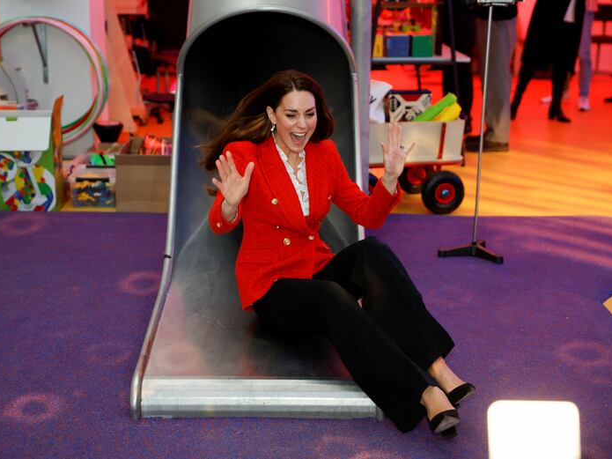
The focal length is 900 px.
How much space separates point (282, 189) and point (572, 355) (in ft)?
3.73

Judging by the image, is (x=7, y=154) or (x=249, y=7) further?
(x=7, y=154)

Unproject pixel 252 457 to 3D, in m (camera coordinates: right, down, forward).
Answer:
(-0.14, 0.61, 2.39)

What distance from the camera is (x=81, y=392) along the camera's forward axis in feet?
8.98

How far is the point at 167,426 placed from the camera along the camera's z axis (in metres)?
2.54

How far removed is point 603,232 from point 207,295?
7.25 ft

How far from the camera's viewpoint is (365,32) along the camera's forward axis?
4.18 meters

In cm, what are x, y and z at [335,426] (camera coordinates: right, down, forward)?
(8, 56, 256)

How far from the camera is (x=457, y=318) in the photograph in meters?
3.35

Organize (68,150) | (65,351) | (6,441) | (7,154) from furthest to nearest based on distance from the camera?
(68,150)
(7,154)
(65,351)
(6,441)

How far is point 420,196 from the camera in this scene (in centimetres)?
519

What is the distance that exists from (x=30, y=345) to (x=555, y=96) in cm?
574

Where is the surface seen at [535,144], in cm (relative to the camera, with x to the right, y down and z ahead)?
(169, -62, 662)

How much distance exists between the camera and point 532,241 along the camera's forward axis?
428 cm

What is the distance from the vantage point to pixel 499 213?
4825mm

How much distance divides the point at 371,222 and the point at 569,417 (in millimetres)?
860

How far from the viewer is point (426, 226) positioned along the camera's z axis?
4.51 meters

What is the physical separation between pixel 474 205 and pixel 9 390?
2995 mm

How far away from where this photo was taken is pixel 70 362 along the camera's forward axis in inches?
116

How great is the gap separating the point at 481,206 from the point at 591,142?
2.15 metres

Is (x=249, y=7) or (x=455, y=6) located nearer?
(x=249, y=7)

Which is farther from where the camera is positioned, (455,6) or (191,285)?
(455,6)

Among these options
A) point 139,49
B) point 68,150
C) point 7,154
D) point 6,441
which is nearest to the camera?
point 6,441
